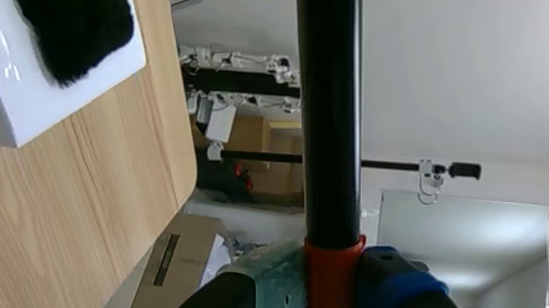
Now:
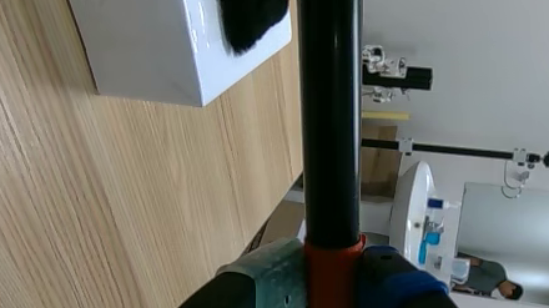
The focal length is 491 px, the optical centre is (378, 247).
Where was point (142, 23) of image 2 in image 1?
out of view
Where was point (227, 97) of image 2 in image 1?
[82, 122]
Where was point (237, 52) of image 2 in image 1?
[63, 84]
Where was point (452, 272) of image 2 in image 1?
hidden
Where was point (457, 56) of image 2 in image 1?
[366, 66]
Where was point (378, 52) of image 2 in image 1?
[285, 63]
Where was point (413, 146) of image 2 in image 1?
hidden
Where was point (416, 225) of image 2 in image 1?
hidden
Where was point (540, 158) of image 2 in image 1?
[446, 169]
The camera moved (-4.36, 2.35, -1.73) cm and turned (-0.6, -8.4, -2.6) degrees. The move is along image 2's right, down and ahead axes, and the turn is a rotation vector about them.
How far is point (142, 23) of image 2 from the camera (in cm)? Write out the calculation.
Match in image 1: out of view, so can't triangulate
Estimated depth ≈ 28.2 cm
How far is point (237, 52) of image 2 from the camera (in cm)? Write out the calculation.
Match in image 1: (63, 84)
Lens distortion: too large to triangulate
Estimated depth ≈ 33.0 cm
